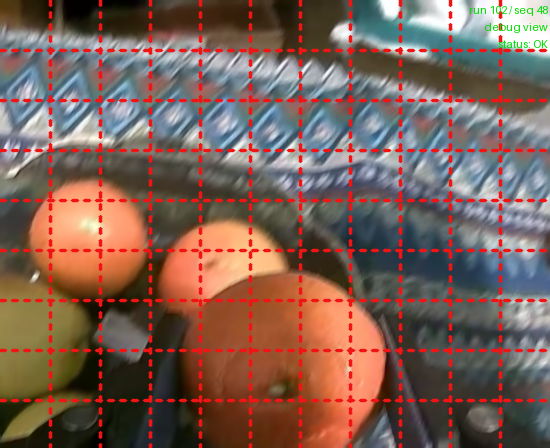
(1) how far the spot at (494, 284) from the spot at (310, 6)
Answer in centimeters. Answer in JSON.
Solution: {"result_cm": 45.0}
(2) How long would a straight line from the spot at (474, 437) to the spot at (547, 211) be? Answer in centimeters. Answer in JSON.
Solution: {"result_cm": 37.5}
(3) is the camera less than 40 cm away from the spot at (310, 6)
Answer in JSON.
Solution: {"result": false}
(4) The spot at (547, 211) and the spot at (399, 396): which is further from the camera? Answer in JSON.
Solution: {"result": "spot at (547, 211)"}
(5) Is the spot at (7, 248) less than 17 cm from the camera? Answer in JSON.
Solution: {"result": false}
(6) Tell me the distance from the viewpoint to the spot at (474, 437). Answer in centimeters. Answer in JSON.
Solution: {"result_cm": 7.1}
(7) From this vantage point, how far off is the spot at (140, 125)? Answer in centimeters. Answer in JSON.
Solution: {"result_cm": 31.7}
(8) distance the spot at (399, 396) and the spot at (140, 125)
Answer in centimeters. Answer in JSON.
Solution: {"result_cm": 27.2}
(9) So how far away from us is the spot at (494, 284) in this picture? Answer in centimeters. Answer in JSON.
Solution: {"result_cm": 33.1}
